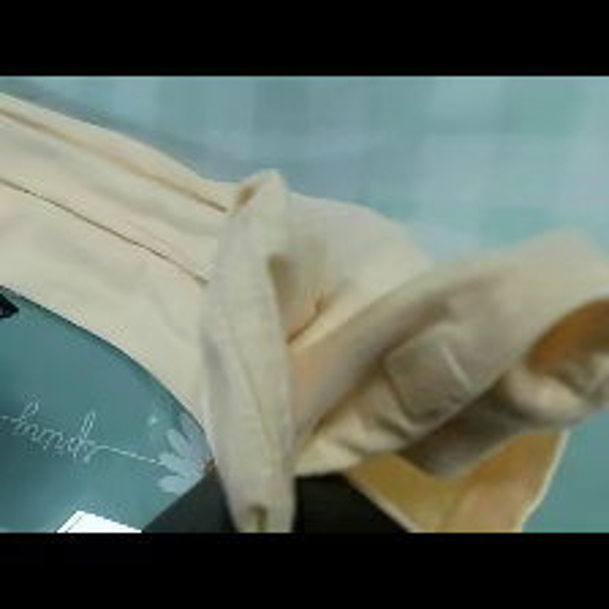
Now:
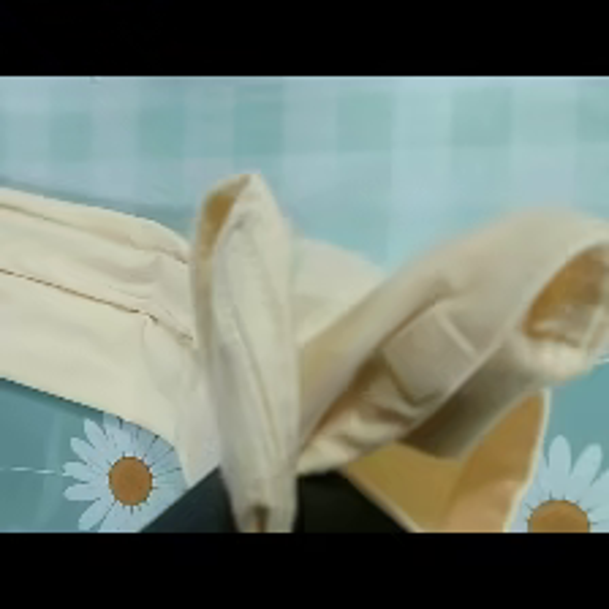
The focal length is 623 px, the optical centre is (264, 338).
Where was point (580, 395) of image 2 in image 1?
out of view
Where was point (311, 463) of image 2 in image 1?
moved
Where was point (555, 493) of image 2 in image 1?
out of view
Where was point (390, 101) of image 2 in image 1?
out of view
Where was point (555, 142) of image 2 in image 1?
out of view
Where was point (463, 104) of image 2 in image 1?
out of view
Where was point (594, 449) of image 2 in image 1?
out of view
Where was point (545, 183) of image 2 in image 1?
out of view
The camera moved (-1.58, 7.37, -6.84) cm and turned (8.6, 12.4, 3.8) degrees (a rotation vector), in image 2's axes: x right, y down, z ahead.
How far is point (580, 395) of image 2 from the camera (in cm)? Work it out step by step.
In image 1: out of view, so can't triangulate
Depth ≈ 41.8 cm
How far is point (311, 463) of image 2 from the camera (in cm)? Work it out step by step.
In image 1: it moved, so can't triangulate
Depth ≈ 17.6 cm
